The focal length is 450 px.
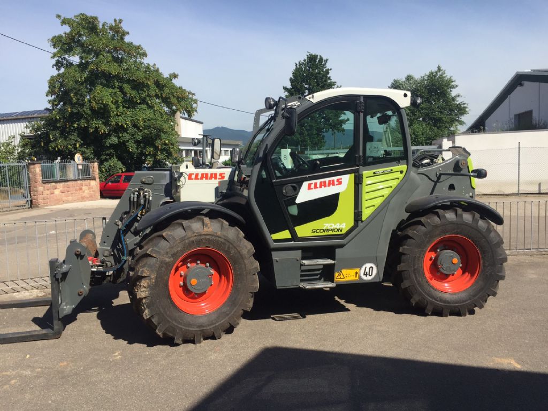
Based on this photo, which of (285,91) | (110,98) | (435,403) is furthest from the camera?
(285,91)

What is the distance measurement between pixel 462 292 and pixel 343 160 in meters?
2.07

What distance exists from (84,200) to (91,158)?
3603 mm

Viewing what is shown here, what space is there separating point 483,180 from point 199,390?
61.0ft

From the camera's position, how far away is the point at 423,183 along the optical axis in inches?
223

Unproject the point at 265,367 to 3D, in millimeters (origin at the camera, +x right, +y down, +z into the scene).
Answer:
(-78, 1435, 4004)

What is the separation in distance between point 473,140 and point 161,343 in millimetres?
19058

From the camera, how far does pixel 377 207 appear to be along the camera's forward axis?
5.07m

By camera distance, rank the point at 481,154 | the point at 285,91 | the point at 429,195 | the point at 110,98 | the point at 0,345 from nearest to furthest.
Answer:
the point at 0,345, the point at 429,195, the point at 481,154, the point at 110,98, the point at 285,91

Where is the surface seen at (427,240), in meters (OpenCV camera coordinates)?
(1.74, 0.40, 5.11)

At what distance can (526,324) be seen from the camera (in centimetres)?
489

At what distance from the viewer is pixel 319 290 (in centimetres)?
632

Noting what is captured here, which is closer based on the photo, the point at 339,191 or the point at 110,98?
the point at 339,191

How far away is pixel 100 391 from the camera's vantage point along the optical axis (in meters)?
3.65

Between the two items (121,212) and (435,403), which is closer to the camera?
(435,403)

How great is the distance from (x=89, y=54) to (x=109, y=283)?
75.8 ft

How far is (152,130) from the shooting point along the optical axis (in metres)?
26.3

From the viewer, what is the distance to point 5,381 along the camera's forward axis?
3842 mm

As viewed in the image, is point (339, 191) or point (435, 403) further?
point (339, 191)

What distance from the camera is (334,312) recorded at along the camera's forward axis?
5.38 meters

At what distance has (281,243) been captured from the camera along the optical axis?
4.86 m

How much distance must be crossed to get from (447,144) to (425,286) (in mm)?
16896

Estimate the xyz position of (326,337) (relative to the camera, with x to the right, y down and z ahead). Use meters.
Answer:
(0.54, 1.35, 4.65)
